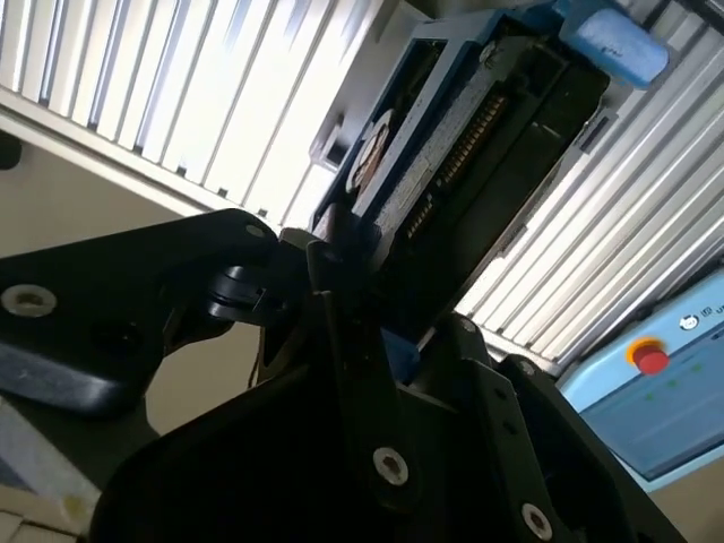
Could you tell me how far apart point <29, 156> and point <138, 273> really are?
146.9cm
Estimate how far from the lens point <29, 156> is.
121.9cm
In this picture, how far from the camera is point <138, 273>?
8.0cm
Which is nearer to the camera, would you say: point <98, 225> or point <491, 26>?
point <491, 26>
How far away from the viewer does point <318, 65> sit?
35.7cm
